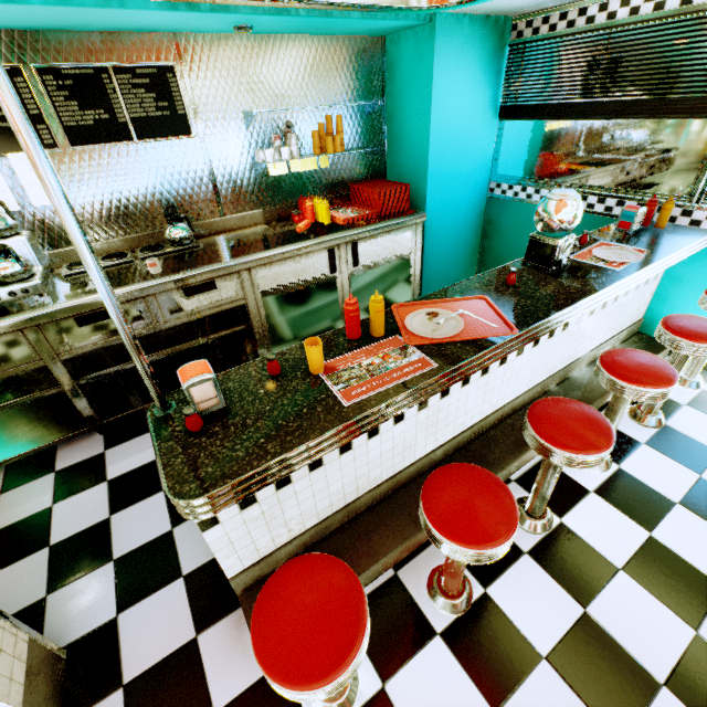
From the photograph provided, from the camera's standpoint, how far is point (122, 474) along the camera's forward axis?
2609 mm

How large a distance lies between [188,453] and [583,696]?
1.94 metres

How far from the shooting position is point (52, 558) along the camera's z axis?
2.13 m

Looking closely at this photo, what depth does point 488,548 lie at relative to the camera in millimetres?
1255

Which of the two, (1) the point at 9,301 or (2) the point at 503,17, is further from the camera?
(2) the point at 503,17

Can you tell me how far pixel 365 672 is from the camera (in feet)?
5.32

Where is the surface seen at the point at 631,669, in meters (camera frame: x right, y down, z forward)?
(1.23, 1.41, 1.57)

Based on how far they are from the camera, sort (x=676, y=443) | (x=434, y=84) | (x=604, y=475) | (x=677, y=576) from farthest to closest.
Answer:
(x=434, y=84), (x=676, y=443), (x=604, y=475), (x=677, y=576)

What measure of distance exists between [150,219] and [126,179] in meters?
0.34

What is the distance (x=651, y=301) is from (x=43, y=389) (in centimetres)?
519

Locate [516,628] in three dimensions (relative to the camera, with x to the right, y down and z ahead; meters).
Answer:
(0.79, 1.33, 1.72)

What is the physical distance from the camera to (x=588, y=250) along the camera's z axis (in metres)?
2.57

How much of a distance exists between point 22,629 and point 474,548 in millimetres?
1948

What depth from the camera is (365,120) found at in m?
3.80

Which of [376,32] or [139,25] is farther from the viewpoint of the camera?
[376,32]

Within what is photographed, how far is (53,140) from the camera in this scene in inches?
102

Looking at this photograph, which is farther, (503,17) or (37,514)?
(503,17)

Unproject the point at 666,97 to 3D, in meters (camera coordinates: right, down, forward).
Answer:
(2.38, -1.95, 2.69)

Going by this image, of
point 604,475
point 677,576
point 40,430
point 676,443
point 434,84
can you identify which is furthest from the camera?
point 434,84

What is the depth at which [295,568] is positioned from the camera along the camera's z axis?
4.01 ft

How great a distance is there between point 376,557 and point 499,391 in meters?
1.31

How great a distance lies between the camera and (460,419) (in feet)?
7.42

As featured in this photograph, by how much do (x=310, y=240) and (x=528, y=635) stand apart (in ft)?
9.98
